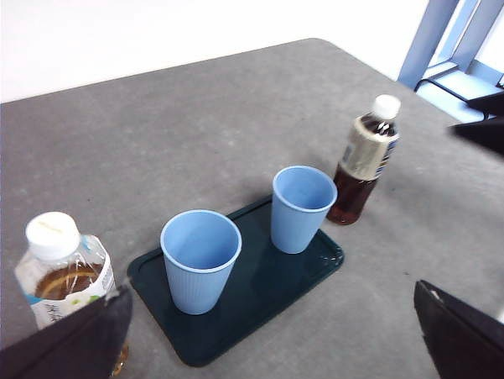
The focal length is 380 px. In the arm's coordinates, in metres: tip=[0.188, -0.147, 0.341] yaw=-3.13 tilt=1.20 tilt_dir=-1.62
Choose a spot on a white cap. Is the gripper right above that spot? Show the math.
White cap: pixel (53, 234)
Where the gripper would land: below the image
Error right in the image ≈ -0.136 m
Error up in the image ≈ 0.106 m
Image right, in the arm's axes = (cos(yaw), sin(yaw)) = (cos(-3.13), sin(-3.13)) = (-1.000, -0.012)
Image up, in the arm's axes = (-sin(yaw), cos(yaw)) = (0.012, -1.000)
Move = error right · image right + error up · image up = -0.136 · (-1.000, -0.012) + 0.106 · (0.012, -1.000) = (0.137, -0.104) m
New position = tip + move = (0.188, -0.147) + (0.137, -0.104) = (0.325, -0.251) m
Length of the move = √(0.137² + (-0.104)²) = 0.172 m
Lined up (within 0.02 m)? 0.172 ≥ 0.02, so no
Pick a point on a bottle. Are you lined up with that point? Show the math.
Bottle: pixel (373, 138)
Where the gripper would land: below the image
Error right in the image ≈ 0.143 m
Error up in the image ≈ 0.332 m
Image right, in the arm's axes = (cos(yaw), sin(yaw)) = (cos(-3.13), sin(-3.13)) = (-1.000, -0.012)
Image up, in the arm's axes = (-sin(yaw), cos(yaw)) = (0.012, -1.000)
Move = error right · image right + error up · image up = 0.143 · (-1.000, -0.012) + 0.332 · (0.012, -1.000) = (-0.139, -0.334) m
New position = tip + move = (0.188, -0.147) + (-0.139, -0.334) = (0.049, -0.481) m
Length of the move = √((-0.139)² + (-0.334)²) = 0.362 m
Lined up (within 0.02 m)? 0.362 ≥ 0.02, so no
